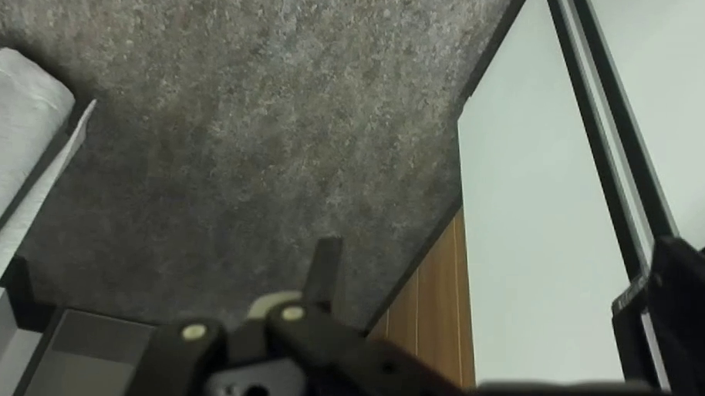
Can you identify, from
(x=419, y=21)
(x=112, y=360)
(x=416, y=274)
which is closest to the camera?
(x=419, y=21)

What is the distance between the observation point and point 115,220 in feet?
7.432

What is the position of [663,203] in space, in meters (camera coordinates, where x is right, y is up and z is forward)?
(0.383, -0.007, 0.676)

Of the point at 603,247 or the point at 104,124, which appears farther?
the point at 104,124

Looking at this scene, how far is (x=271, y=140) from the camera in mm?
1849

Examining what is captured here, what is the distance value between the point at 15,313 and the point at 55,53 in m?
1.502

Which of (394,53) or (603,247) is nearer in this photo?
(603,247)

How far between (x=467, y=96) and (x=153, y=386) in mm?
1601

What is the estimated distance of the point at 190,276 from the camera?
2486 millimetres

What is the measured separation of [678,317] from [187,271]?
2.461 metres

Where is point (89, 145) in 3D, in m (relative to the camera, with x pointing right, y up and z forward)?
(-0.890, 0.181, 1.981)

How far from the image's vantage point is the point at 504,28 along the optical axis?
57.41 inches

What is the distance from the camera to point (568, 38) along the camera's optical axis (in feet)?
3.351

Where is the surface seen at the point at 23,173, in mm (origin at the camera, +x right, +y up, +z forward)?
(-850, 64, 1523)

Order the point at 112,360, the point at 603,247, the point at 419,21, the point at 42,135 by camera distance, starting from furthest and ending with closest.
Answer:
1. the point at 112,360
2. the point at 42,135
3. the point at 419,21
4. the point at 603,247

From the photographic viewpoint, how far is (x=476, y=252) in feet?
3.905

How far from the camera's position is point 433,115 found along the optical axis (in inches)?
66.23

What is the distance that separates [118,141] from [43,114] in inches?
12.55

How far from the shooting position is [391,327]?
223.3 centimetres

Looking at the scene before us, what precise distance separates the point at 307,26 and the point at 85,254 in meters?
1.531

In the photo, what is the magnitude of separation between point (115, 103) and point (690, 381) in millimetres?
1743

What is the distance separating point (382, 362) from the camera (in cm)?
9.4

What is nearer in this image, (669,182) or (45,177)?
(669,182)
